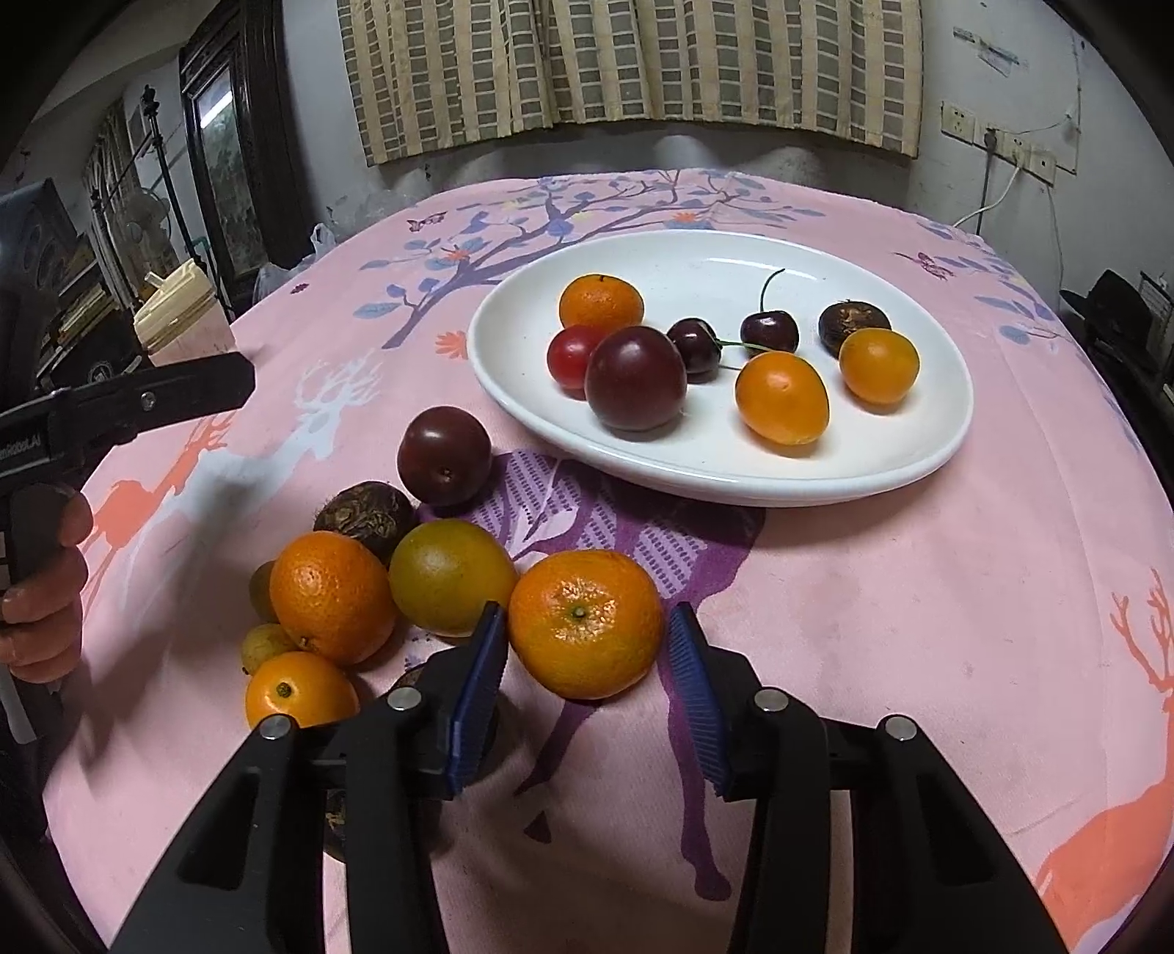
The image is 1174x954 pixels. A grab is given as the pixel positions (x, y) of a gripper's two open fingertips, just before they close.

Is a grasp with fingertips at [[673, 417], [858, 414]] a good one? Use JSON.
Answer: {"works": false, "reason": "blocked"}

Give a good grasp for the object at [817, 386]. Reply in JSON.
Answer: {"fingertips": [[707, 435], [837, 416]]}

